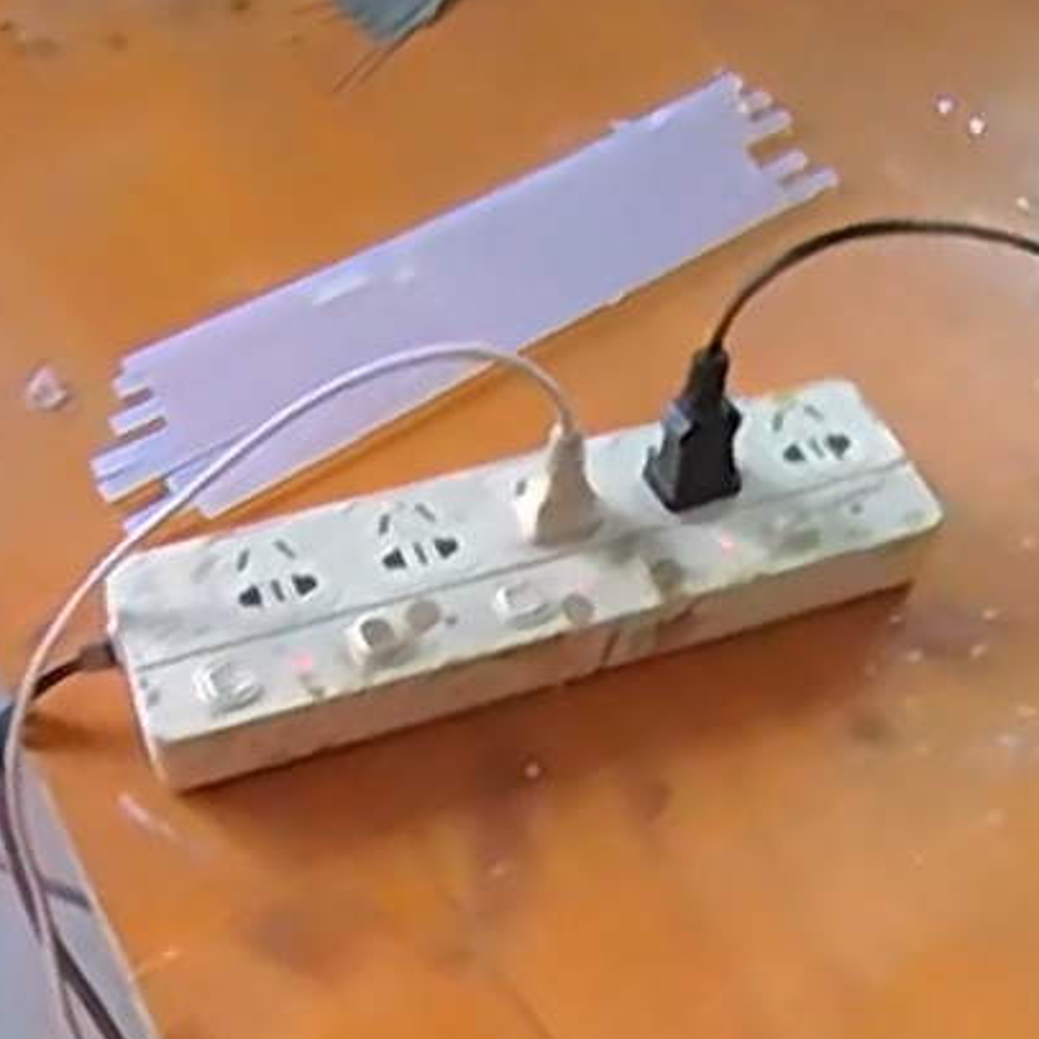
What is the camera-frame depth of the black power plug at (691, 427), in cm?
51.5
